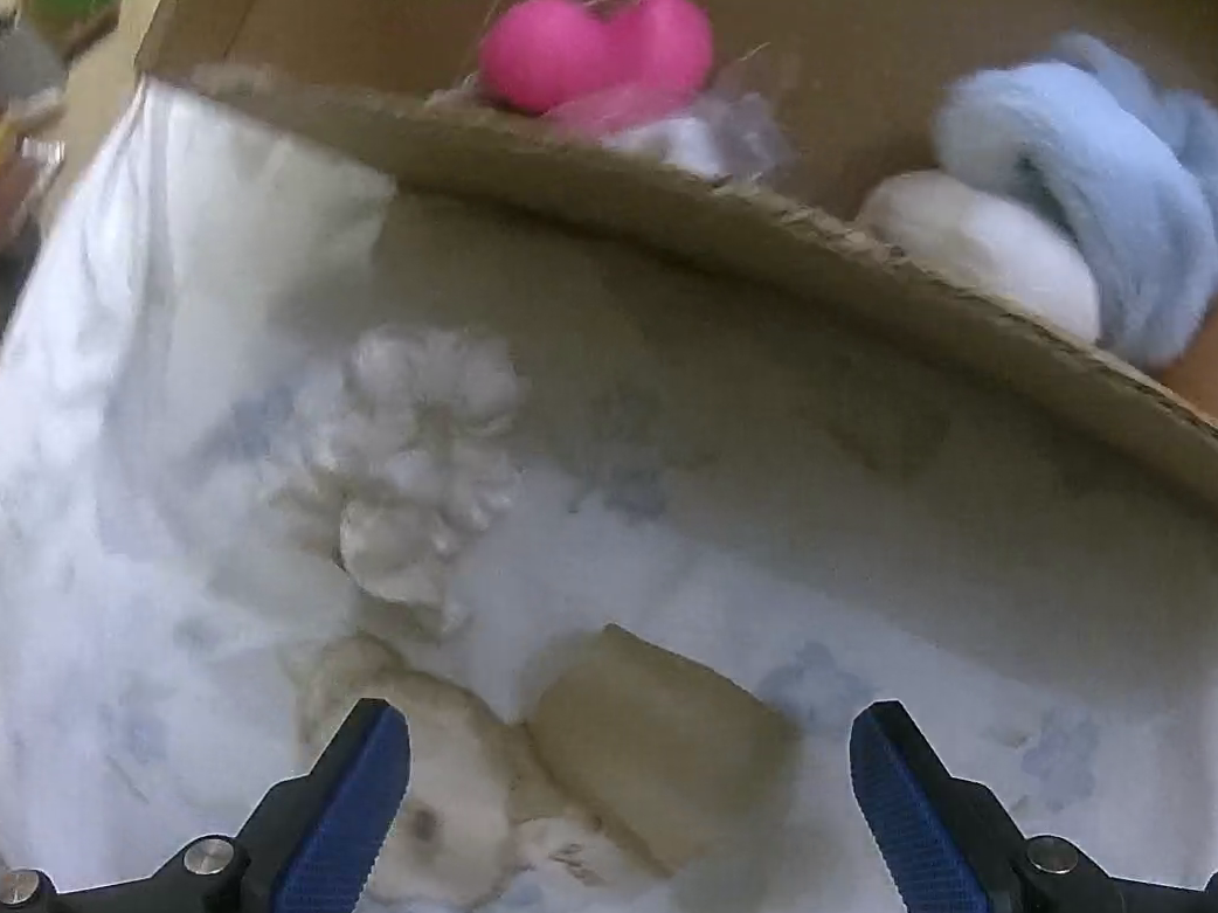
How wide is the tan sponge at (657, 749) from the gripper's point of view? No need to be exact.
I'd put it at 5 cm.
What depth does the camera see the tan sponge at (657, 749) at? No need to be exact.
Close to 13 cm.
